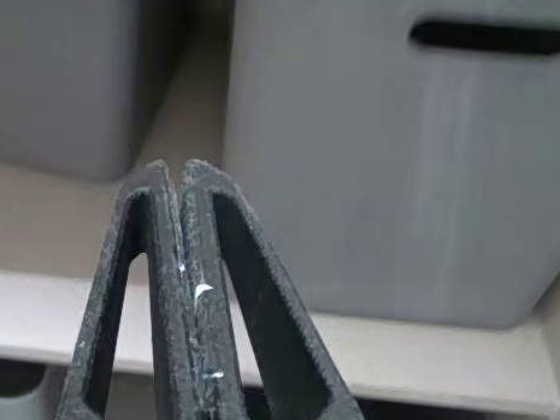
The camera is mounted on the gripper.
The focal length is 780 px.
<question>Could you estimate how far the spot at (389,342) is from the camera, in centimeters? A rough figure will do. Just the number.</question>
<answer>59</answer>
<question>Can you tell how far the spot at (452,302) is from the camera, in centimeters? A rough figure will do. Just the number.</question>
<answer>59</answer>
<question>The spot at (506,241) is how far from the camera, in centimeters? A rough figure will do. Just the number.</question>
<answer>53</answer>
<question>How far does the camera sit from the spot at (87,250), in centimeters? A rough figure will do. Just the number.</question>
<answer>60</answer>
